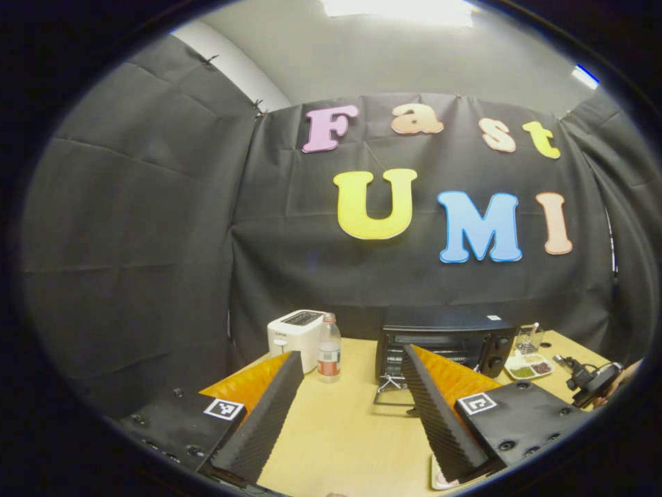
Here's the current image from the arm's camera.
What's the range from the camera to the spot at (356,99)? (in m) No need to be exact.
Somewhere near 0.99 m.
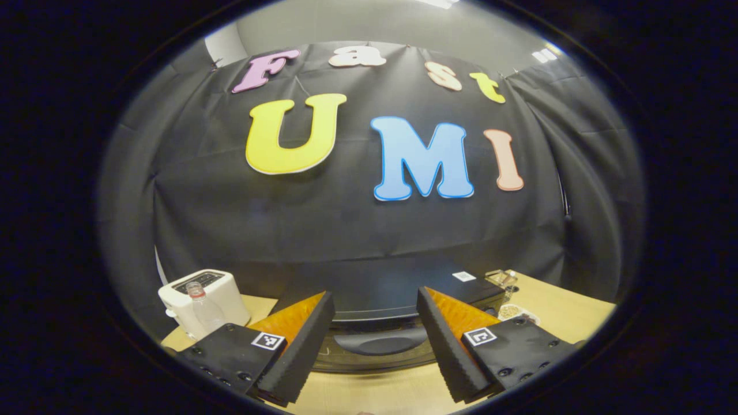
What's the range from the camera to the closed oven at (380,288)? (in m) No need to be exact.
Somewhere near 0.28 m.
